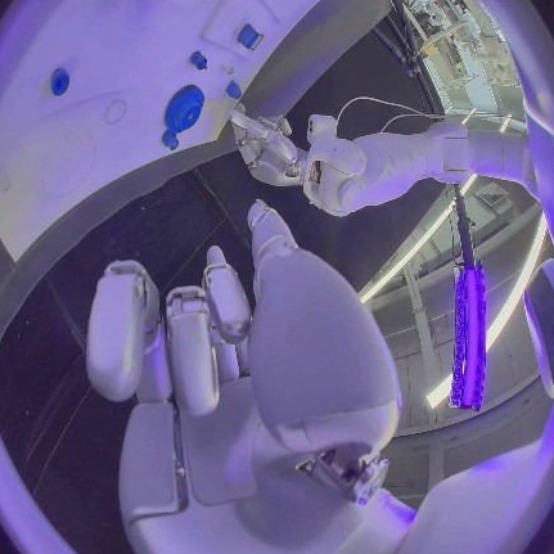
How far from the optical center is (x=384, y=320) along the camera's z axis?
2597 millimetres

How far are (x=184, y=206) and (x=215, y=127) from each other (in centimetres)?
54.2

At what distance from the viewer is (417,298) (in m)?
2.10

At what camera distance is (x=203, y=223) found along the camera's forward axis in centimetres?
81.4

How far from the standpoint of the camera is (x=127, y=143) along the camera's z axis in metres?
0.13

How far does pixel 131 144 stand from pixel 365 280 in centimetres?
139.8

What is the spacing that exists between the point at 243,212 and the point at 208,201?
19.9 cm

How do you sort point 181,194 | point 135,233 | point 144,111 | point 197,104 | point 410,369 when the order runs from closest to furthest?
point 144,111 → point 197,104 → point 135,233 → point 181,194 → point 410,369

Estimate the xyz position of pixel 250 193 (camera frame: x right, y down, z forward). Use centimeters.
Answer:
(-14.7, -36.9, 90.4)

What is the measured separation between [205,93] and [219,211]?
736mm

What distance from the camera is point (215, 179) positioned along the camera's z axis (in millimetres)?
838

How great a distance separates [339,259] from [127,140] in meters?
1.18

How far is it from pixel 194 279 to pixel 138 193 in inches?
22.27

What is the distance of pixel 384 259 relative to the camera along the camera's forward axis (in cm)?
117.1

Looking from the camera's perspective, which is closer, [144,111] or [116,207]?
[144,111]

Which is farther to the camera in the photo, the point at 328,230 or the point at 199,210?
the point at 328,230

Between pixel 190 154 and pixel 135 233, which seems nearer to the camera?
pixel 190 154

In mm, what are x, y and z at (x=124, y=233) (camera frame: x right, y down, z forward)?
(-610, -138, 519)

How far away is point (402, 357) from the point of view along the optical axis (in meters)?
2.30

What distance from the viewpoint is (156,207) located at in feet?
2.04

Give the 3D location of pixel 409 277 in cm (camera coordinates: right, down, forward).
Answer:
(212.9, 1.0, 232.9)

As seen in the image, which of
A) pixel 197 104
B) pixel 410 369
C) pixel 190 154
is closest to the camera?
pixel 197 104

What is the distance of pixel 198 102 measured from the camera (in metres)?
0.17
